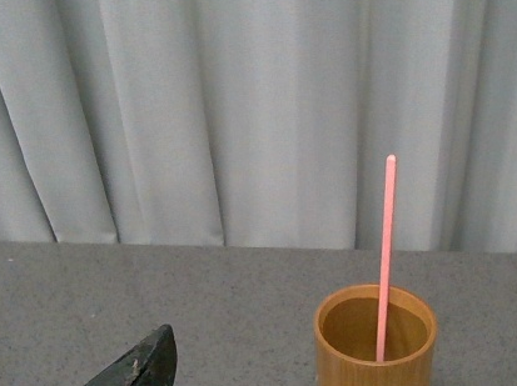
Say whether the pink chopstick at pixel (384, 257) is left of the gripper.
no
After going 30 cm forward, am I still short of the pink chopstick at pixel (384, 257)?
no
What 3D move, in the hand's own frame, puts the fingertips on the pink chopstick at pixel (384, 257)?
right 3.1 cm, down 13.0 cm and forward 22.6 cm
